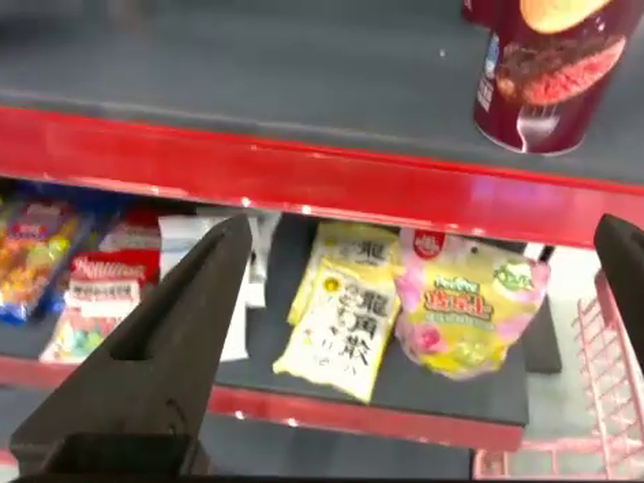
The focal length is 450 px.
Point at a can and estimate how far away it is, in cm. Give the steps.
Pixel: (558, 38)
Opposite edges: (491, 32), (605, 88)
Apparent span = sqrt((605 - 491)^2 + (88 - 32)^2) = 127 px
True span ≈ 6.1 cm
Depth = focal length * true span / apparent span = 450 * 6.1 / 127 = 21.6 cm
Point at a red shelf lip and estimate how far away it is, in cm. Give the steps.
Pixel: (233, 169)
Opposite edges: (342, 217), (350, 149)
Apparent span = sqrt((350 - 342)^2 + (217 - 149)^2) = 68 px
True span ≈ 3.9 cm
Depth = focal length * true span / apparent span = 450 * 3.9 / 68 = 25.8 cm
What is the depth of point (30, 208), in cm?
70.4
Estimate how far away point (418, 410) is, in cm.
57.4
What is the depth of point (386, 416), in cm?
57.6
